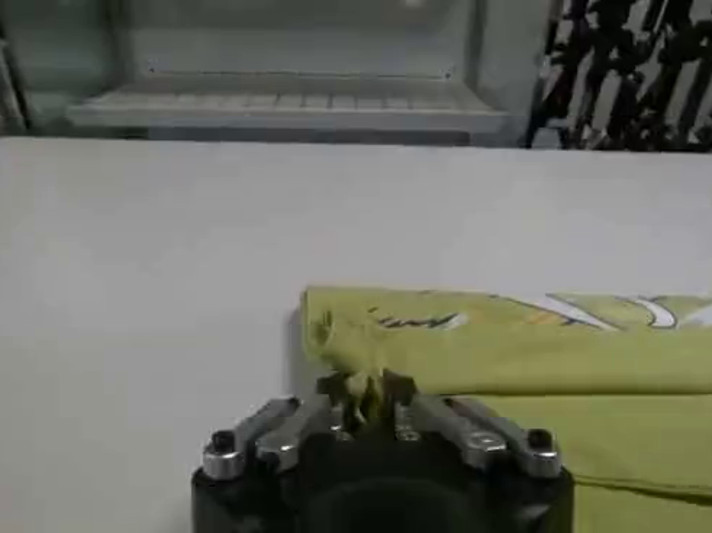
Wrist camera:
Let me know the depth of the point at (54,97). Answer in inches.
38.7 inches.

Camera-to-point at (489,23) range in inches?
48.3 inches.

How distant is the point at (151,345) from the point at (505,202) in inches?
12.7 inches.

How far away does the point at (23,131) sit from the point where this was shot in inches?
34.7 inches.

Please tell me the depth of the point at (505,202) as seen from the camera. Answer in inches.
17.2 inches.

